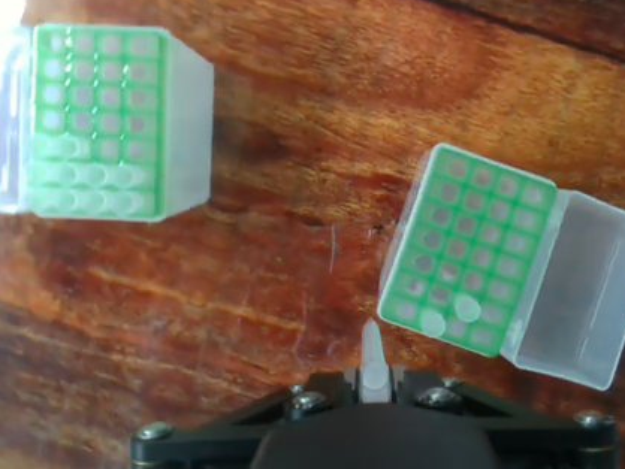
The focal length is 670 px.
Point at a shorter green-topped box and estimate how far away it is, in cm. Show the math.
Pixel: (503, 277)
Edge pixels: (492, 356), (553, 183)
Apparent size = √((553 − 492)² + (356 − 183)²) = 183 px
Real size ≈ 12.2 cm
Distance from the camera = focal length × real size ÷ apparent size = 670 × 12.2 ÷ 183 = 44.7 cm
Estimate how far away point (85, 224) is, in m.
0.572
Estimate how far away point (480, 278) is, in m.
0.447
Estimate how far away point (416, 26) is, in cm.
57.0
